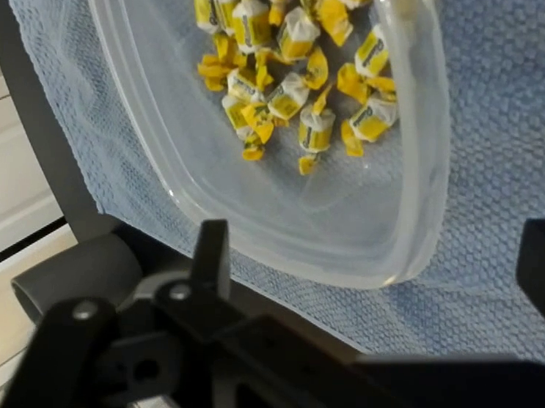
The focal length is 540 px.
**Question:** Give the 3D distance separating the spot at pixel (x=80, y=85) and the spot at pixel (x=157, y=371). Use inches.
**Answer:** 14.7 in.

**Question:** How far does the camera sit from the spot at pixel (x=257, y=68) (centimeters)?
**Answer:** 26.5 cm.

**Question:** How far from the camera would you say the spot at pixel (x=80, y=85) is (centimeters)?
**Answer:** 43.9 cm.

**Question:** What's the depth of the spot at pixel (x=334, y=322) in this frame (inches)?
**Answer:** 13.9 in.

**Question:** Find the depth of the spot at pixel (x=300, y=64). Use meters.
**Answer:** 0.252 m.

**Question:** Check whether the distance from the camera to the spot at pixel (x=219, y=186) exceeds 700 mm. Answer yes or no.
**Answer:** No.

